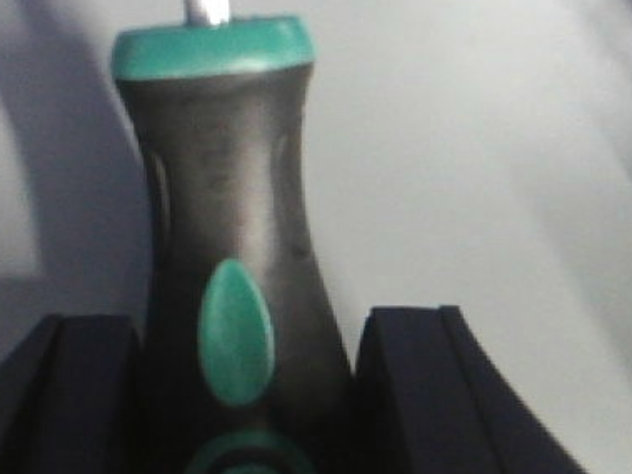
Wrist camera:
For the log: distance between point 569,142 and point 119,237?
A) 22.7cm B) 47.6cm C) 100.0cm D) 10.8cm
D) 10.8cm
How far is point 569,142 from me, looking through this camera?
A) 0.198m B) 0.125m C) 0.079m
A) 0.198m
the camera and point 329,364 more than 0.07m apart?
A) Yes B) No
A) Yes
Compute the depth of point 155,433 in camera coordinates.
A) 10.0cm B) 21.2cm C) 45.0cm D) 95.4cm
A) 10.0cm
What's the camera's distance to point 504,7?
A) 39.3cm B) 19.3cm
B) 19.3cm
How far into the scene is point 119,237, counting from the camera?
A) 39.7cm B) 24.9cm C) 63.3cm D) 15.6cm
D) 15.6cm
